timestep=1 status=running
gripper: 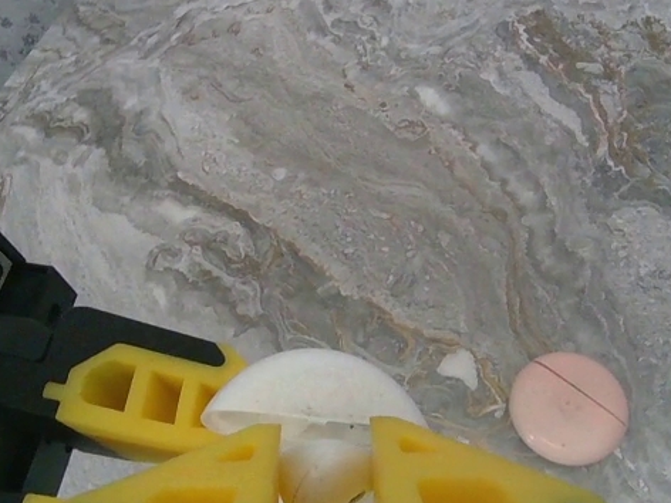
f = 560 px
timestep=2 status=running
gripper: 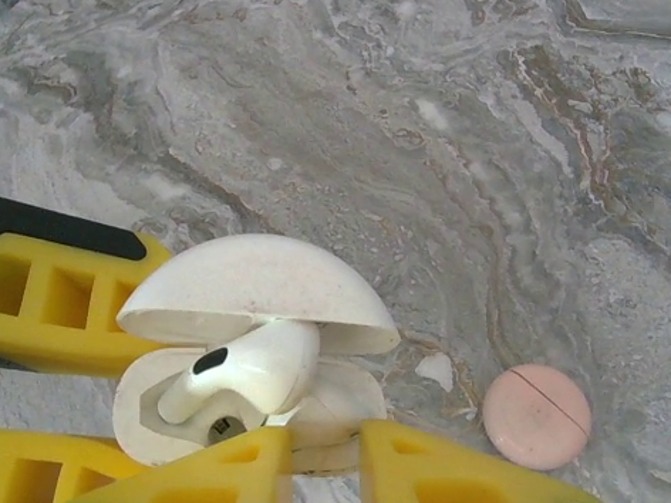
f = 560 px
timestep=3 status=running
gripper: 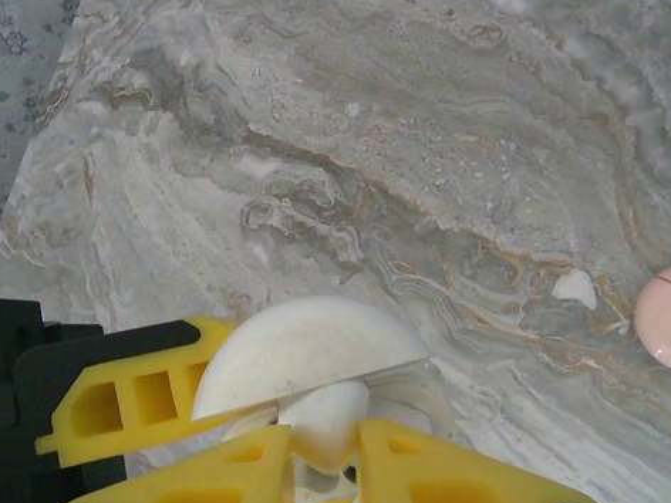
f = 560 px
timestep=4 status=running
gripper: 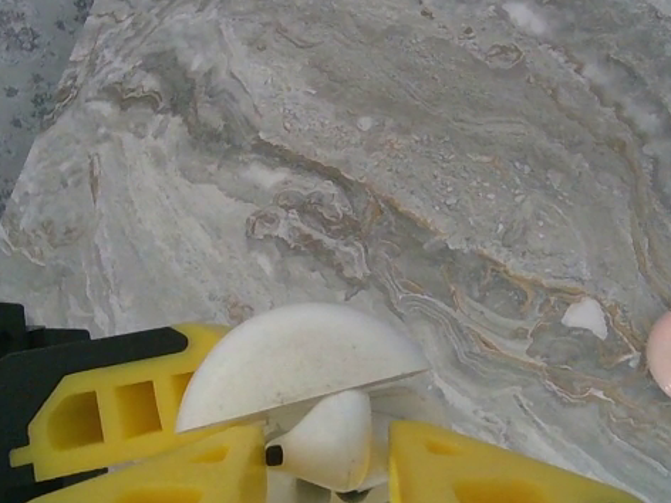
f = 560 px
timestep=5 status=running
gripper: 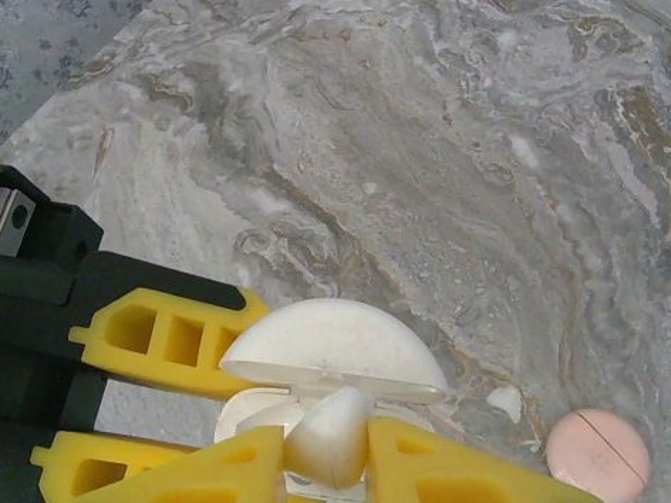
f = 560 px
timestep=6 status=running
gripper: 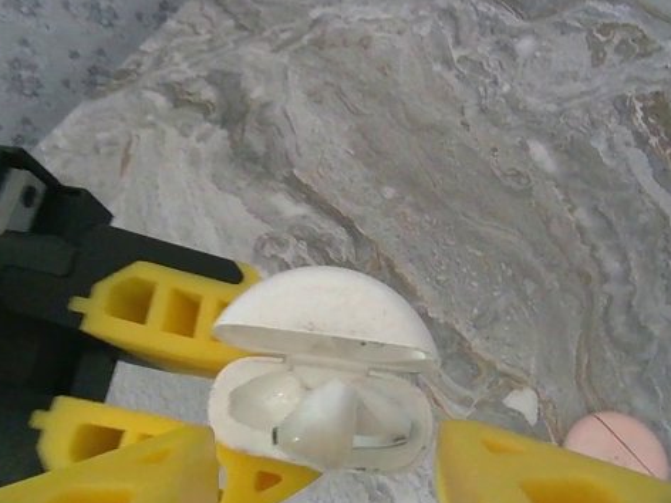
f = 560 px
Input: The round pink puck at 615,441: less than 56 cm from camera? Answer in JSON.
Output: {"result": true}
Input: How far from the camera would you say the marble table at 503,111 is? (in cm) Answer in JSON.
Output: {"result_cm": 43}
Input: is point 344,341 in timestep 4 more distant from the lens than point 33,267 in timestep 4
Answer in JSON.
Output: {"result": false}
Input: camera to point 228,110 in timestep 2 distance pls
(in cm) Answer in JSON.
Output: {"result_cm": 42}
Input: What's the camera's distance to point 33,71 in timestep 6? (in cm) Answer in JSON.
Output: {"result_cm": 59}
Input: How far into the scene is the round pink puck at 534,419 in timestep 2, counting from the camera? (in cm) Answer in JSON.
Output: {"result_cm": 27}
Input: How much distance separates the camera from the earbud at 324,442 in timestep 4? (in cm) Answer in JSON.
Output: {"result_cm": 9}
